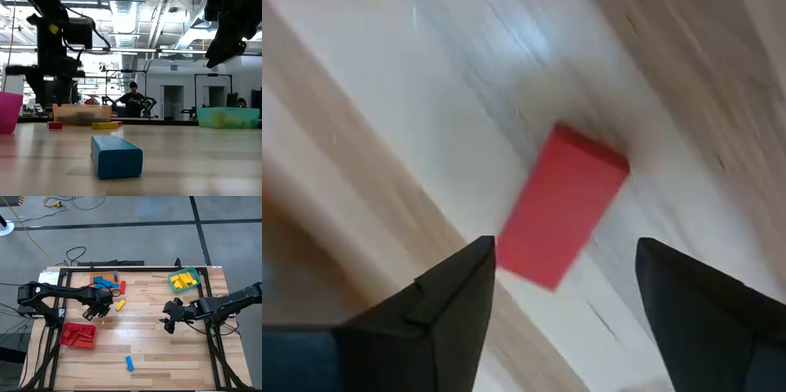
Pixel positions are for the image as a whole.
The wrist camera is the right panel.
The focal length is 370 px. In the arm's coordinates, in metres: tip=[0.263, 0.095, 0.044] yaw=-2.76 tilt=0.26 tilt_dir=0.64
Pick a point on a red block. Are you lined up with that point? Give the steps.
Red block: pixel (563, 206)
Spot straight below the gripper: (580, 214)
Error right in the picture ≈ -0.006 m
Error up in the picture ≈ 0.003 m
Picture right, in the arm's axes = (cos(yaw), sin(yaw)) = (cos(-2.76), sin(-2.76)) = (-0.928, -0.372)
Picture up, in the arm's axes = (-sin(yaw), cos(yaw)) = (0.372, -0.928)
Move = error right × picture right + error up × picture up = -0.006 × (-0.928, -0.372) + 0.003 × (0.372, -0.928) = (0.007, -0.001) m
Goal = tip + move = (0.263, 0.095) + (0.007, -0.001) = (0.270, 0.094) m
Length of the move = √(0.007² + (-0.001)²) = 0.007 m
Lined up (within 0.02 m)? 0.007 < 0.02, so yes
